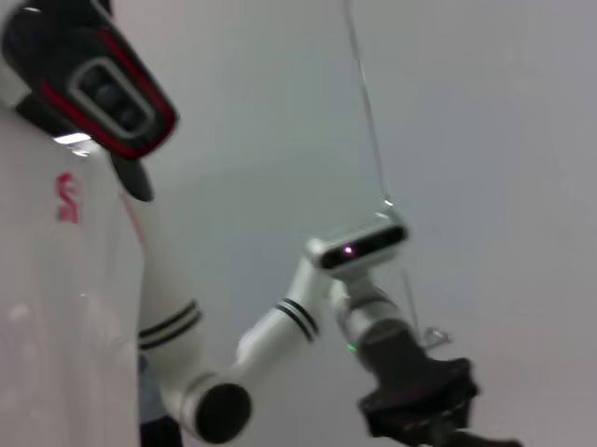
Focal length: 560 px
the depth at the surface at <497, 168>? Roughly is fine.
88 cm
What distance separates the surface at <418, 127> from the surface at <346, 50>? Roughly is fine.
16 cm
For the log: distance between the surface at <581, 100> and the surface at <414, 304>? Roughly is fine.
40 cm
